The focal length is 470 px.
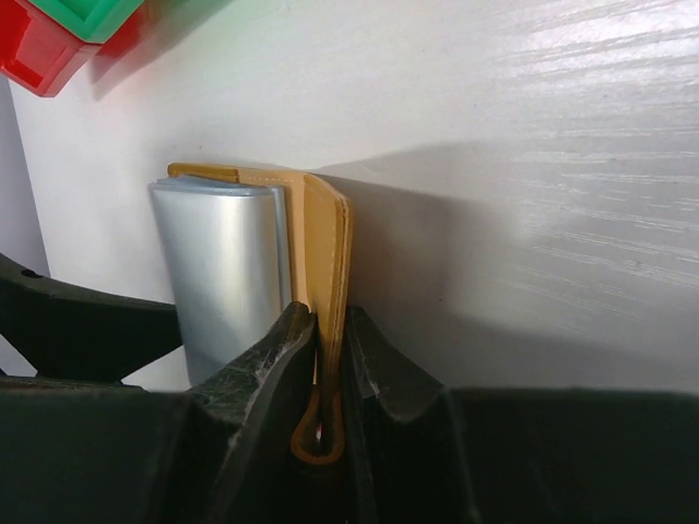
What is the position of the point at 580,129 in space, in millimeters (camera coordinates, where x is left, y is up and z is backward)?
(-45, 26, -92)

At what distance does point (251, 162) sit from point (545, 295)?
4.72 inches

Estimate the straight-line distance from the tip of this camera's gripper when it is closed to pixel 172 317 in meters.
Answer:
0.101

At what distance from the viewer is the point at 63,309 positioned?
206 mm

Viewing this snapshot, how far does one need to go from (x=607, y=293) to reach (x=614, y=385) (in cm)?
2.0

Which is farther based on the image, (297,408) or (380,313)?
(380,313)

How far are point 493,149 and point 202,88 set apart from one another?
0.139 m

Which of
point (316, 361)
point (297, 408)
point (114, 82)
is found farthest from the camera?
point (114, 82)

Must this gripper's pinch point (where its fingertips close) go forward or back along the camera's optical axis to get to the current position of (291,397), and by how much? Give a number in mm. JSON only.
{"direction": "back", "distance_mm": 60}

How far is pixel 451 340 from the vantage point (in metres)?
0.127

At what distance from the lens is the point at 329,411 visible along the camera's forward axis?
0.360ft

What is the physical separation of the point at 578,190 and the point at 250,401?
7.4cm

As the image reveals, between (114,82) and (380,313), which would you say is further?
(114,82)

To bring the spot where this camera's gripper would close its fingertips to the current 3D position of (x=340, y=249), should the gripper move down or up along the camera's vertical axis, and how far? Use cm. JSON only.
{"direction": "up", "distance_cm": 2.1}

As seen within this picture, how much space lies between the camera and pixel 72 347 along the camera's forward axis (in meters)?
0.211

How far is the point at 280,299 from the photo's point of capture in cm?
17.2

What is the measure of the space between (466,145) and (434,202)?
0.017 meters

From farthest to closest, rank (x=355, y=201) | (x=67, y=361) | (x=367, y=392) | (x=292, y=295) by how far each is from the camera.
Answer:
(x=67, y=361) > (x=292, y=295) > (x=355, y=201) > (x=367, y=392)

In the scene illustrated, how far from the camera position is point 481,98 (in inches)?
4.18

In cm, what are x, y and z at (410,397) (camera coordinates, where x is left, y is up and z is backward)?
(-1.0, -2.2, -7.7)

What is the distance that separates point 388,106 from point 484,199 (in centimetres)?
3.7

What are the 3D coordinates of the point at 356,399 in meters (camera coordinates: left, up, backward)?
(-0.001, -0.027, -0.092)

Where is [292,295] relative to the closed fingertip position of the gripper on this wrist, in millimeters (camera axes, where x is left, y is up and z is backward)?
(13, 6, -19)

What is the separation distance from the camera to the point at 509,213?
0.351ft

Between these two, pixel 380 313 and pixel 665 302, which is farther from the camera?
pixel 380 313

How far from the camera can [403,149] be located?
0.125 meters

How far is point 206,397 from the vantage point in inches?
2.93
